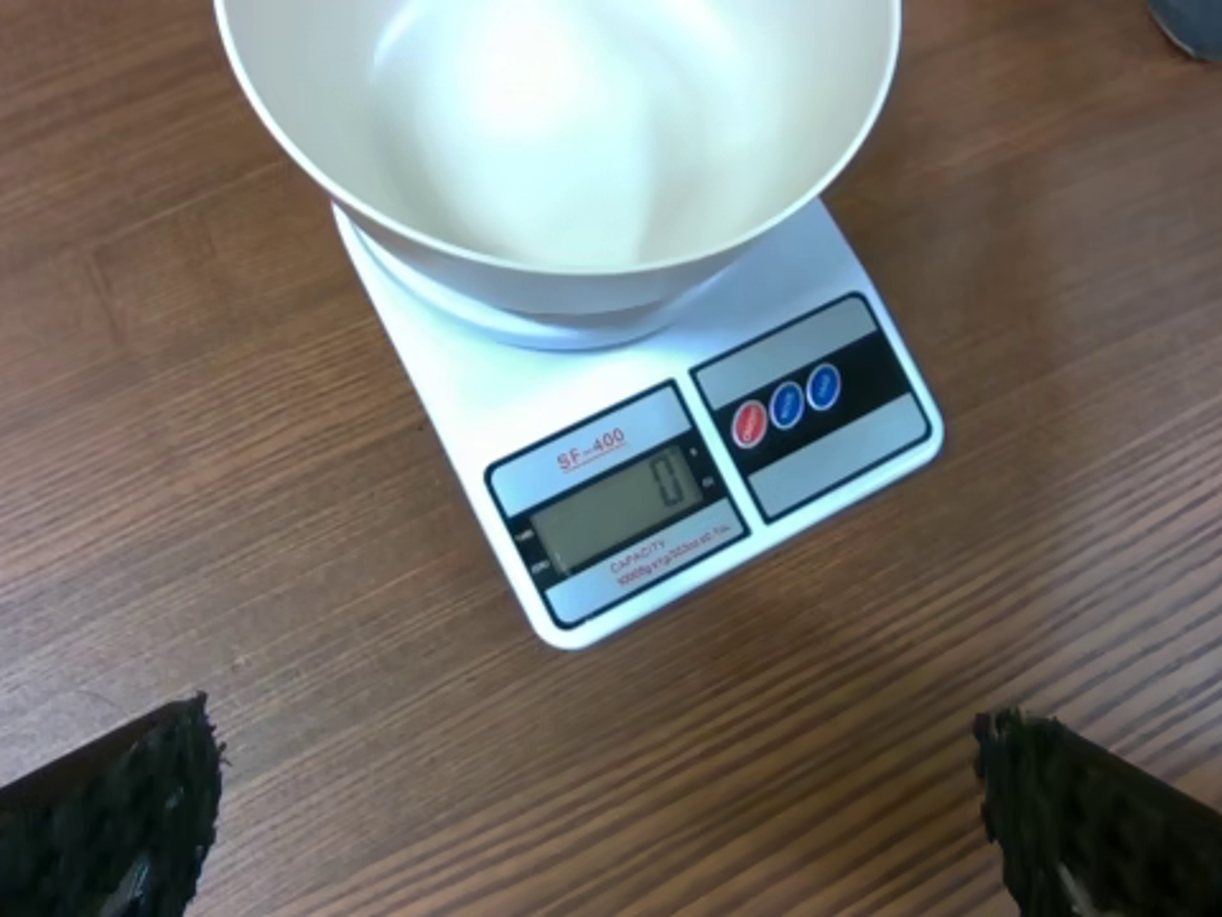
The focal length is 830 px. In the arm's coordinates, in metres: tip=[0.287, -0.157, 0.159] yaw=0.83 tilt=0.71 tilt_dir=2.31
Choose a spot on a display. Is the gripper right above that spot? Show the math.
Display: at (586, 523)
Going straight down, the gripper lands at: (572, 701)
Gap right in the image ≈ 0.002 m
Gap up in the image ≈ 0.053 m
Image right, in the arm's axes = (cos(yaw), sin(yaw)) = (cos(0.83), sin(0.83)) = (0.675, 0.738)
Image up, in the arm's axes = (-sin(yaw), cos(yaw)) = (-0.738, 0.675)
Move = gap right × image right + gap up × image up = 0.002 × (0.675, 0.738) + 0.053 × (-0.738, 0.675) = (-0.038, 0.037) m
Target = tip + move = (0.287, -0.157) + (-0.038, 0.037) = (0.249, -0.120) m
Distance to move = √((-0.038)² + 0.037²) = 0.053 m
Lined up (within 0.02 m)? 0.053 ≥ 0.02, so no
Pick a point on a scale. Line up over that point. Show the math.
Scale: at (673, 429)
Going straight down, the gripper lands at: (572, 701)
Gap right in the image ≈ 0.029 m
Gap up in the image ≈ 0.084 m
Image right, in the arm's axes = (cos(yaw), sin(yaw)) = (cos(0.83), sin(0.83)) = (0.675, 0.738)
Image up, in the arm's axes = (-sin(yaw), cos(yaw)) = (-0.738, 0.675)
Move = gap right × image right + gap up × image up = 0.029 × (0.675, 0.738) + 0.084 × (-0.738, 0.675) = (-0.042, 0.078) m
Target = tip + move = (0.287, -0.157) + (-0.042, 0.078) = (0.245, -0.079) m
Distance to move = √((-0.042)² + 0.078²) = 0.089 m
Already lined up (within 0.02 m)? 0.089 ≥ 0.02, so no
